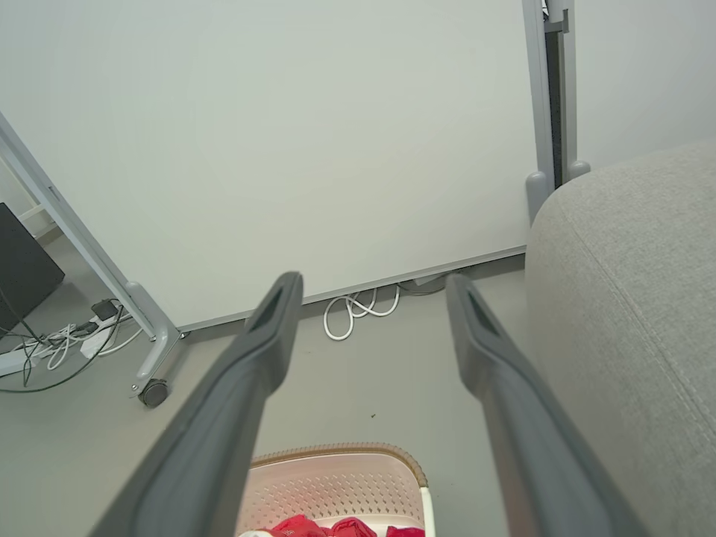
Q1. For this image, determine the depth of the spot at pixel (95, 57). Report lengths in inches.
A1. 25

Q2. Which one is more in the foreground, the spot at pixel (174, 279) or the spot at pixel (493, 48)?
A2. spot at pixel (493, 48)

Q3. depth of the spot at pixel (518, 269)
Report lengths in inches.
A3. 33

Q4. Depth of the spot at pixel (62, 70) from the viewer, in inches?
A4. 25

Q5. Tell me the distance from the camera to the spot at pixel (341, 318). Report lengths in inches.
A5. 36

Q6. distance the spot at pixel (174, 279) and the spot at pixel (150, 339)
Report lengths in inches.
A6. 14

